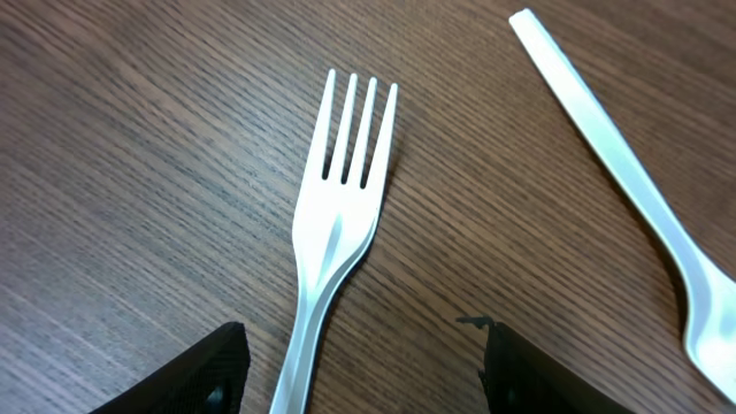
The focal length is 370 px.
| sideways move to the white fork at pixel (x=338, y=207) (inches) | left: 0.4 |
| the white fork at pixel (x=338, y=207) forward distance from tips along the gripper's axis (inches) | 1.6 |
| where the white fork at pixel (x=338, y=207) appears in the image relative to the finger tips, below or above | above |
